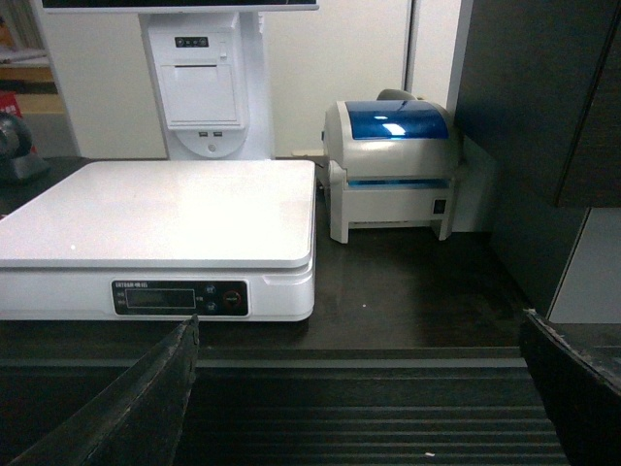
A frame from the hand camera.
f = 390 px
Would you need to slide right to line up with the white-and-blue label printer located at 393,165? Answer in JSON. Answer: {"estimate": true}
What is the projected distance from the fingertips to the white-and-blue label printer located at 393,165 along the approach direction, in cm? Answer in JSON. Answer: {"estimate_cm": 40.8}
